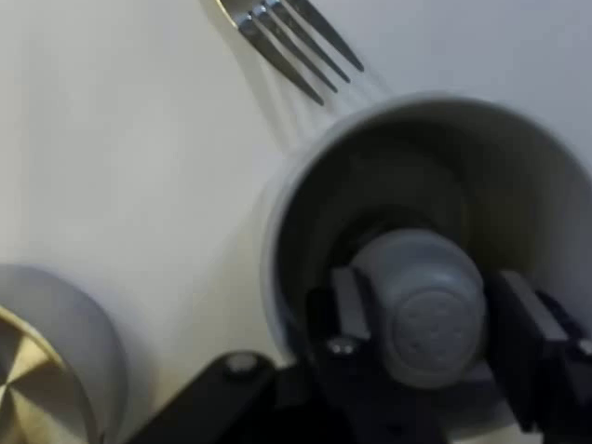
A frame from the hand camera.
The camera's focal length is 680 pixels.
What is the distance between the camera and the point at column 438, row 159 (centimetres)?

The point at column 438, row 159 sits about 25.8 centimetres away.

Estimate the distance from the camera to the point at column 76, row 43. Measure in centimetres.

Looks like 24.0 centimetres.

Depth estimate for the point at column 78, row 47, please. Measure in centimetres.

Its depth is about 24.0 centimetres.

